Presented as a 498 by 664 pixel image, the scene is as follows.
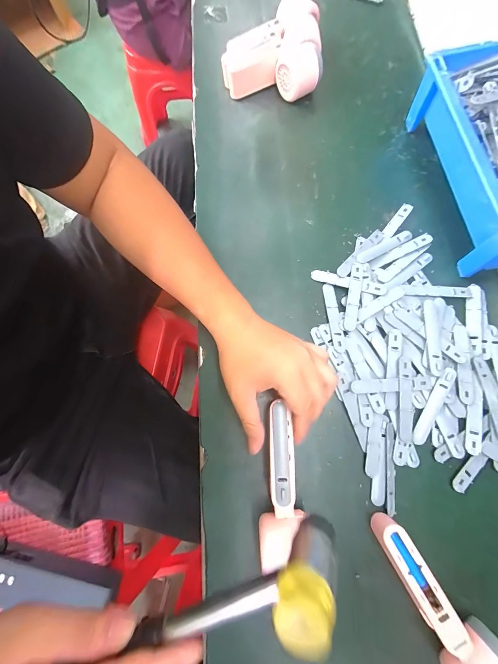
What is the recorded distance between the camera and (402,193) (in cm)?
39.8

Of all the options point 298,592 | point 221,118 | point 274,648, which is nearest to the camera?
point 298,592

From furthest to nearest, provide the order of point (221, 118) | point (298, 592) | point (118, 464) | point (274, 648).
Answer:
point (221, 118), point (118, 464), point (274, 648), point (298, 592)

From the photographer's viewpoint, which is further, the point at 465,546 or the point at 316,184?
the point at 316,184

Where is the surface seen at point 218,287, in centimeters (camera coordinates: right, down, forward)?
(-3.3, -4.8, 28.8)

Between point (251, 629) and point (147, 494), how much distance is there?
191 millimetres

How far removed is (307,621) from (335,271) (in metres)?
0.332

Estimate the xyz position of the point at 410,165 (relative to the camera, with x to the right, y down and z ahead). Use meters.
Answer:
(0.248, -0.256, 0.412)

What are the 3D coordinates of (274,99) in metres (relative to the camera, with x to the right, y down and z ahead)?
(0.045, -0.405, 0.467)

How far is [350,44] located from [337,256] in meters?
0.463

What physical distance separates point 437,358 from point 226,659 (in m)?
0.386

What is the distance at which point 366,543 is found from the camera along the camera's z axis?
29.0cm

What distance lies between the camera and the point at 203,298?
0.919 feet

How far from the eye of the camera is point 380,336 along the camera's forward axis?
338 millimetres

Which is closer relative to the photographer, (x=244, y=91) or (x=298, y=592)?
(x=298, y=592)

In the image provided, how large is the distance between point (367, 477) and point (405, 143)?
496mm

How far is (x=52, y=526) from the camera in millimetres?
513

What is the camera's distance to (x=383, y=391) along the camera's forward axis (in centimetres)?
31.3

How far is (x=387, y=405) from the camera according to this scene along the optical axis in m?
0.312

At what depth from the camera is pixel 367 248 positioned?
1.207 feet

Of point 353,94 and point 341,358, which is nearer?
point 341,358

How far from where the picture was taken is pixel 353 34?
0.516 metres

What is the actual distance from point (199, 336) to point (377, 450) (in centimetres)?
24.7
